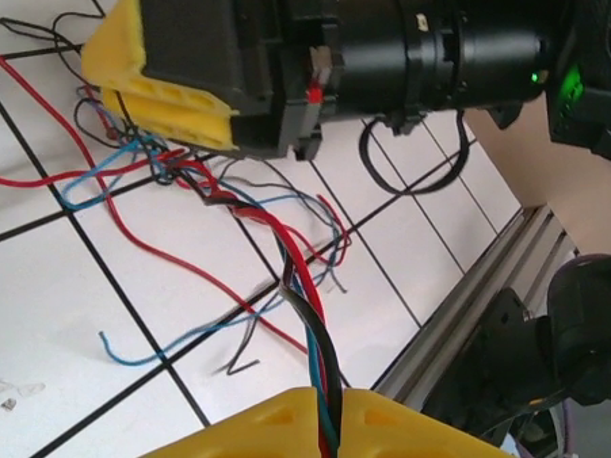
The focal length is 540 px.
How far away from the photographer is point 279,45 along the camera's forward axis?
203mm

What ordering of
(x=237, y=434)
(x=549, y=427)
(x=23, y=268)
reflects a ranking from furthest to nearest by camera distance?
(x=549, y=427), (x=23, y=268), (x=237, y=434)

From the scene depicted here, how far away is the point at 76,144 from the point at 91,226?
0.053 metres

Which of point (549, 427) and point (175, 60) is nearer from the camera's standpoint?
point (175, 60)

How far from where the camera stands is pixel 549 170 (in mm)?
681

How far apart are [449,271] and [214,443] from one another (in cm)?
44.8

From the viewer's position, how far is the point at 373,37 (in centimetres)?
21.4

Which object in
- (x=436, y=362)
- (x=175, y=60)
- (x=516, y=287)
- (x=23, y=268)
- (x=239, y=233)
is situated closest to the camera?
(x=175, y=60)

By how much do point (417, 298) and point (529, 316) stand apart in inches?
6.04

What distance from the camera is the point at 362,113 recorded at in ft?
0.763

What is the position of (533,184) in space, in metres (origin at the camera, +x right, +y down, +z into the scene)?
(0.301, -0.058, 0.700)

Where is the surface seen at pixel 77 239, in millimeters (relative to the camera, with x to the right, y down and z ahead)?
(-124, 5, 295)

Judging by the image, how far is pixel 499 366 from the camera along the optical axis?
0.425 meters

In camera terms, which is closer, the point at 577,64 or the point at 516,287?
the point at 577,64

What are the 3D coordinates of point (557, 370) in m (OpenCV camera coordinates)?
(0.183, 0.103, 0.383)

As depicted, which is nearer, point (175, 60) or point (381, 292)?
point (175, 60)

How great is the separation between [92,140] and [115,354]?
13.0 cm

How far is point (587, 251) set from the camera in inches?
27.22

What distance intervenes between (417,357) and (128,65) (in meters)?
0.313

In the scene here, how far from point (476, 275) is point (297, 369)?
0.826 feet

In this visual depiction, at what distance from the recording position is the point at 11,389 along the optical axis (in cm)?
24.6

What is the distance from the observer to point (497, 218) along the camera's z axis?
0.600m

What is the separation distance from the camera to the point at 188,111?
0.767 feet
